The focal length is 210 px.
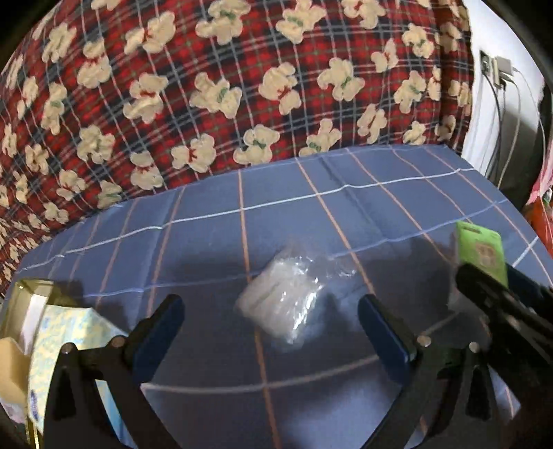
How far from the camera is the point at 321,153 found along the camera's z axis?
0.314 meters

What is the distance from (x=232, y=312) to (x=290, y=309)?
51 millimetres

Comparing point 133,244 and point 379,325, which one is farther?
point 133,244

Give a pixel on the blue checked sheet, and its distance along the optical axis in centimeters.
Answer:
[311,207], 22.7 centimeters

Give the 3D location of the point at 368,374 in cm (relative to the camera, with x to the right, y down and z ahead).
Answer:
(6.2, 8.7, 10.2)

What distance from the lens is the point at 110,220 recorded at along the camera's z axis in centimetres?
27.6

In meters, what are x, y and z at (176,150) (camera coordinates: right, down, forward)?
(-0.142, -0.130, 0.277)

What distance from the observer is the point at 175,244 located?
21.3cm

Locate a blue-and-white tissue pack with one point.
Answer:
[62, 341]

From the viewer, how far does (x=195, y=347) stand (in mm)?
130

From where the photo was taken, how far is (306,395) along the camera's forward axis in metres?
0.100

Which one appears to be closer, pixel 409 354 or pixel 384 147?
pixel 409 354

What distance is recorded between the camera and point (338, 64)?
0.220 meters

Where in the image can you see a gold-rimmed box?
(20, 311)

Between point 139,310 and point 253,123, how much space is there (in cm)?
27.9

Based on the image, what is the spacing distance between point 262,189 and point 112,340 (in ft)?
0.769

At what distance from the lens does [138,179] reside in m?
0.290

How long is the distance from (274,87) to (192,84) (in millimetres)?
113

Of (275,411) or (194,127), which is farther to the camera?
(194,127)

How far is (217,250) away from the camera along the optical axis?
201 mm
